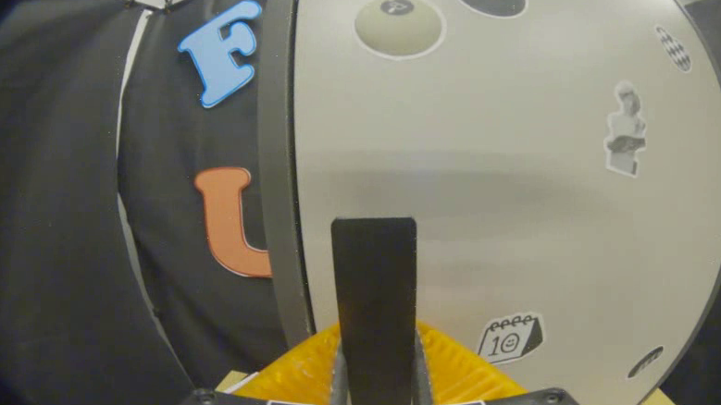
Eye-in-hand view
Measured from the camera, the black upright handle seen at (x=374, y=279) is 11 centimeters away.
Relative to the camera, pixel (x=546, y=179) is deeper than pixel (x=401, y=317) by 3 centimeters.
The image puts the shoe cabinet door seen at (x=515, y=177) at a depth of 14 centimeters.
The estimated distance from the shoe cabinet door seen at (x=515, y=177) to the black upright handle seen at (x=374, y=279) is 9 centimeters.
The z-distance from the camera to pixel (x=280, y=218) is 16 centimeters.
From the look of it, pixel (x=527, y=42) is 13 centimeters from the camera.
